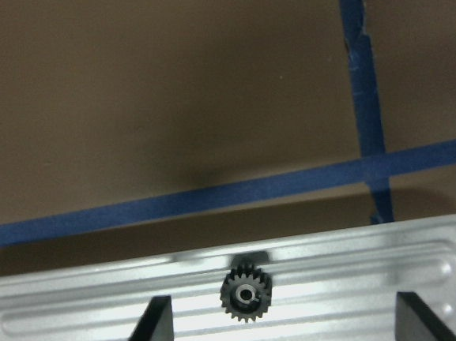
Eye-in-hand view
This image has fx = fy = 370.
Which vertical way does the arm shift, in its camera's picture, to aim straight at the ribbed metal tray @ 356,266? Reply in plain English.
Up, toward the ribbed metal tray @ 356,266.
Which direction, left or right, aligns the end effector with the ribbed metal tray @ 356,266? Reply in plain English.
Going by the photo, right.
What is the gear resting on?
The gear is on the ridged silver-white tray or panel.
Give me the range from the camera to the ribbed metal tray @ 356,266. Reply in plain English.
16.0 cm or so.
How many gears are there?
One gear
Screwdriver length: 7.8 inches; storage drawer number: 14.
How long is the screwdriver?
7.8 inches
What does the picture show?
A small dark gear sits on a ridged silver-white tray or panel, beside a brown surface marked with crossing strips of blue tape.
